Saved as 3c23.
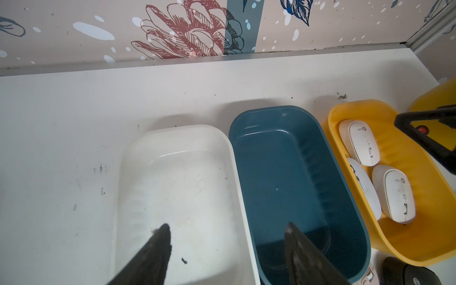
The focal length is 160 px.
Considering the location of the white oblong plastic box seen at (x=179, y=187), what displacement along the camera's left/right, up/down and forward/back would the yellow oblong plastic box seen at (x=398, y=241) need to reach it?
37.3 cm left, 8.7 cm up and 0.2 cm forward
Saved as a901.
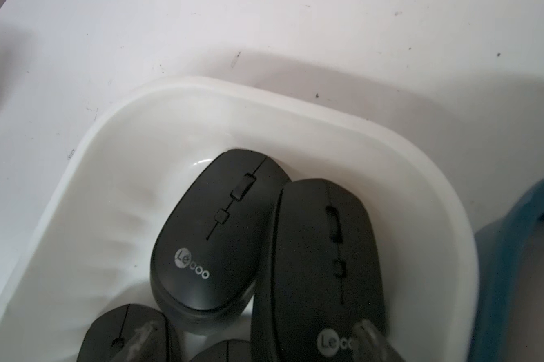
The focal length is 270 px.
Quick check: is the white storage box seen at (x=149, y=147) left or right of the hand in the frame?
left
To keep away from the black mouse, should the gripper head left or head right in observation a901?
right
